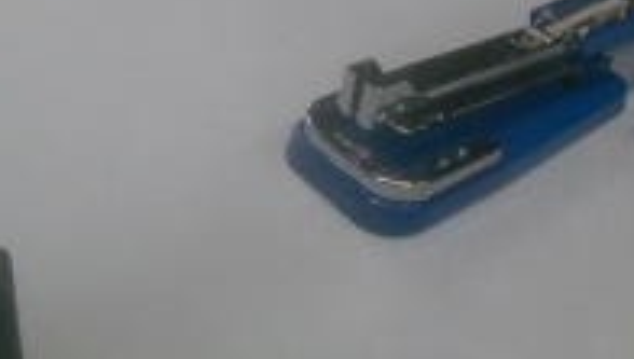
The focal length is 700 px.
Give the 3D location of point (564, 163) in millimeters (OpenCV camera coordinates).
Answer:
(85, -5, 252)

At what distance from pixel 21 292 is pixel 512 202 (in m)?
0.153

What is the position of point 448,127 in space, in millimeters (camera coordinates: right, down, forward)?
(41, -16, 228)

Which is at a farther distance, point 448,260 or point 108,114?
point 108,114

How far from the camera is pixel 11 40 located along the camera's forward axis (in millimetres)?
279

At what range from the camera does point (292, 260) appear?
203 millimetres

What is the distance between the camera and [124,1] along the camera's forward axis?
0.313 metres

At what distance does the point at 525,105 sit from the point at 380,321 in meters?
0.107

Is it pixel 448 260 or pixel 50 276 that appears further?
pixel 448 260

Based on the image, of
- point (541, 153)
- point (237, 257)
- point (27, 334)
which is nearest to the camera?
point (27, 334)

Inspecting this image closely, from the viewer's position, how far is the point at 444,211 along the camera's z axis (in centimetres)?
22.0

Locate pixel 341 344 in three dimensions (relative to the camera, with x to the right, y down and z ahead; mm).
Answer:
(6, 43, 182)

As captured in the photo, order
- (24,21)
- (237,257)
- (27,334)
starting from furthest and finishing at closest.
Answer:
(24,21) > (237,257) > (27,334)

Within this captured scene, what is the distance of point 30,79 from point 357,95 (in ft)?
0.426

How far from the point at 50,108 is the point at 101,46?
1.78 inches

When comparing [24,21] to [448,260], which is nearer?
[448,260]

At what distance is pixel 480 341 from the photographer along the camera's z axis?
0.615 ft

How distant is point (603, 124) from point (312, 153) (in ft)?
0.388

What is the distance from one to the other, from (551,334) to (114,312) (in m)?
0.117

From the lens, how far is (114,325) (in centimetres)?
17.8

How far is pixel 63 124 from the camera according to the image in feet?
0.792

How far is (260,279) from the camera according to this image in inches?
7.71

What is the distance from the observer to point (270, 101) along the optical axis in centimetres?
26.4
